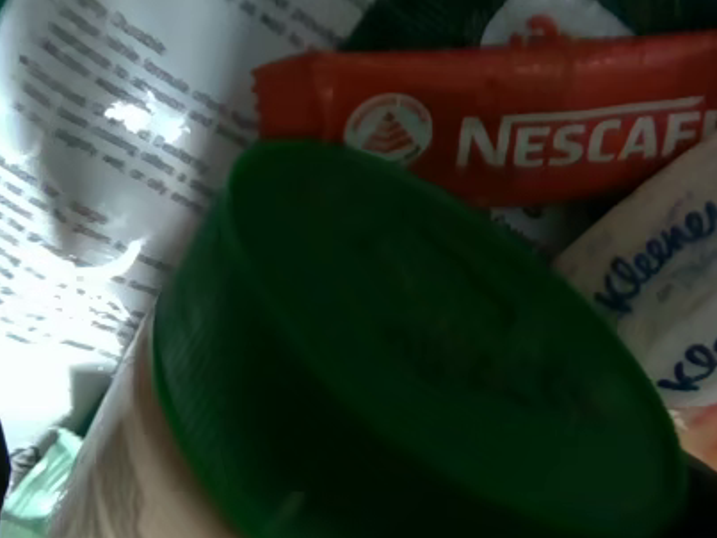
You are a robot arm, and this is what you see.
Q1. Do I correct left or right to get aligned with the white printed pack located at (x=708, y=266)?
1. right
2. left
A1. 1.

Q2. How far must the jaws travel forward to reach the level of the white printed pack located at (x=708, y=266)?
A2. 0.007 meters.

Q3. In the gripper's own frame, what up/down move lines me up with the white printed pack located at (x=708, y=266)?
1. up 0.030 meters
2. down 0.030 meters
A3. 1.

